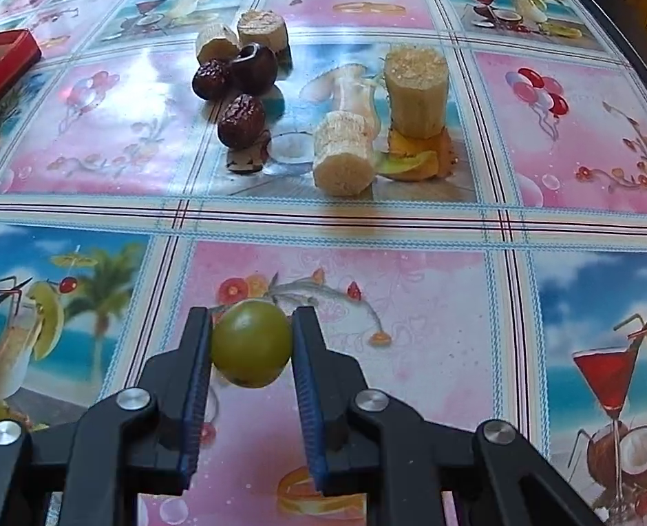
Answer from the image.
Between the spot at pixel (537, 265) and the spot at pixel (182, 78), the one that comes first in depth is the spot at pixel (537, 265).
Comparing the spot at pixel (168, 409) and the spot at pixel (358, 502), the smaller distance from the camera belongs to the spot at pixel (168, 409).
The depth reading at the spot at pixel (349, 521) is 11.2 cm.
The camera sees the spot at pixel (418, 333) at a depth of 14.7 cm.
